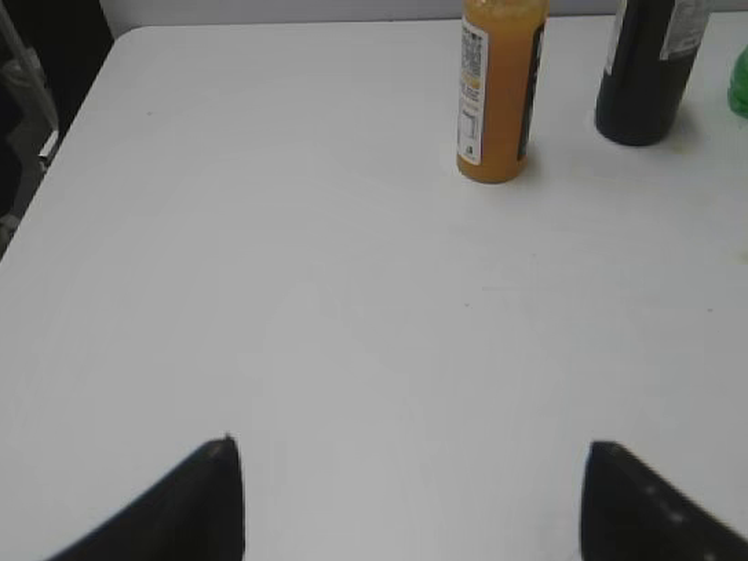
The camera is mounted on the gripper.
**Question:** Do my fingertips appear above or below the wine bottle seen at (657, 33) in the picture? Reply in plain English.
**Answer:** In the picture, the fingertips are below the wine bottle seen at (657, 33).

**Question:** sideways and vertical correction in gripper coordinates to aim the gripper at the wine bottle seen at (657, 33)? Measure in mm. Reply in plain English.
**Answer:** In the end effector's frame, pointing the fingers straight at the wine bottle seen at (657, 33) calls for a shift of 167 millimeters to the right and 83 millimeters up.

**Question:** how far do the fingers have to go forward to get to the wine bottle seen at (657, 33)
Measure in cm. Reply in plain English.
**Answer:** Moving straight along its axis, the tool tip reaches the level of the wine bottle seen at (657, 33) after 38.7 centimeters.

